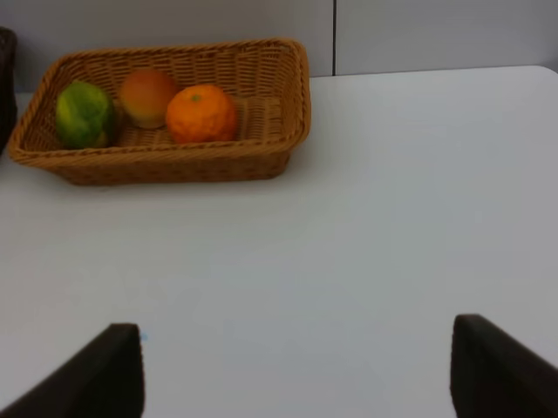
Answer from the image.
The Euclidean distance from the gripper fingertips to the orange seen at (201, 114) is 44.3 cm.
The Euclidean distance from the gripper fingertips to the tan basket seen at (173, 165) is 42.5 cm.
